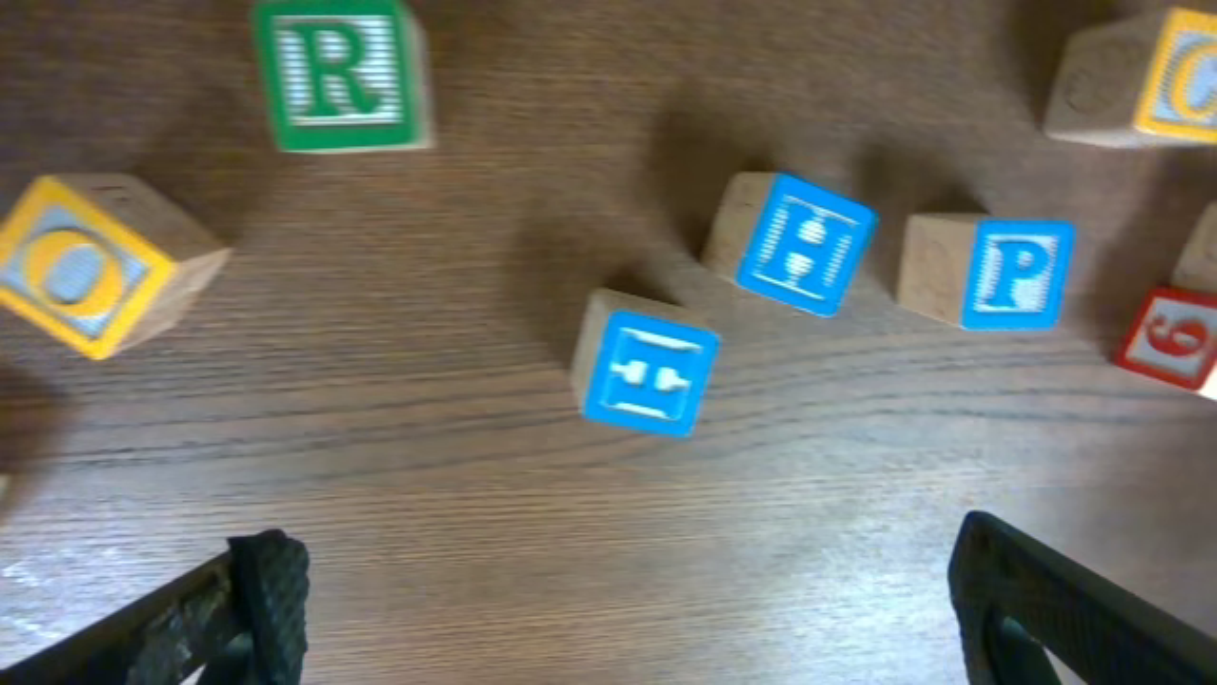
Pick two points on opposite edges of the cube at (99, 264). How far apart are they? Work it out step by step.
True span ≈ 4.2 cm
Endpoints: (53, 333), (150, 188)
Apparent span = √((150 - 53)² + (333 - 188)²) = 174 px
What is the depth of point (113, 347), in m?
0.140
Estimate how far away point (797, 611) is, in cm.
22.9
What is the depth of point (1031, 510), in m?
0.233
